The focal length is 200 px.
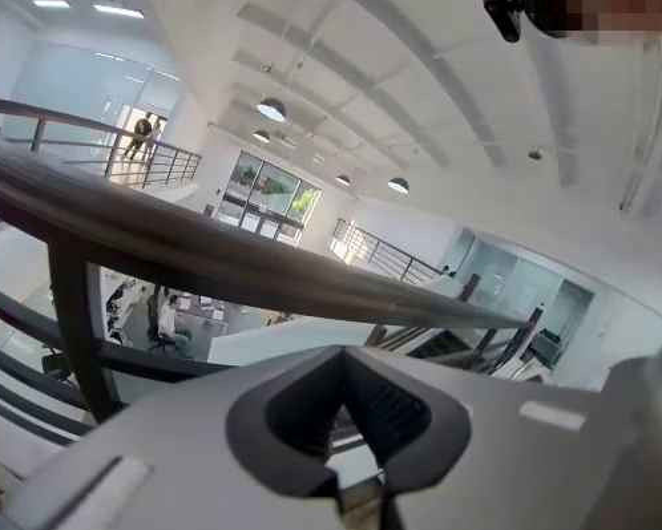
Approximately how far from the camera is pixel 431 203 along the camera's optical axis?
4.587 metres

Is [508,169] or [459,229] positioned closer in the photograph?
[508,169]

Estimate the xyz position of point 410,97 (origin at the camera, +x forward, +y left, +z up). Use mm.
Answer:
(2850, -1428, 3083)

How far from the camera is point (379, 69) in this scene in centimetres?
249.0

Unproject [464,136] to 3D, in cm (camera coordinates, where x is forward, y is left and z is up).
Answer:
(304.6, -262.0, 253.3)

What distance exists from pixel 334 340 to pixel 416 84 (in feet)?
13.872

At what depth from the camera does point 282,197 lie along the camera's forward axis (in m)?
6.970

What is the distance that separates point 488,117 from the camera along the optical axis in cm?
225.4

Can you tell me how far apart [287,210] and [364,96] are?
4.828 m

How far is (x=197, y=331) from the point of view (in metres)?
3.815

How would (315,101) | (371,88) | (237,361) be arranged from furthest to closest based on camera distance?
1. (315,101)
2. (371,88)
3. (237,361)

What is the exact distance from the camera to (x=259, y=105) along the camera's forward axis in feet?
8.225

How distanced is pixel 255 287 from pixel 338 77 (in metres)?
4.375

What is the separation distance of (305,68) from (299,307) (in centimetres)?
484.5

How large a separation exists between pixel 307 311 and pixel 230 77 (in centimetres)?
650.3

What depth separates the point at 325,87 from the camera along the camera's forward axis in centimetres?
342.0

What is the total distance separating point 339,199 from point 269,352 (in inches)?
250.33

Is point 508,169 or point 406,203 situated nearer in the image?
point 508,169

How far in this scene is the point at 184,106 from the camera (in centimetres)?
293.3

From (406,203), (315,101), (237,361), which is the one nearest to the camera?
(237,361)

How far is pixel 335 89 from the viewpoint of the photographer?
3404mm

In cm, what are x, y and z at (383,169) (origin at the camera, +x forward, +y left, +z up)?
(603.2, -170.3, 313.9)
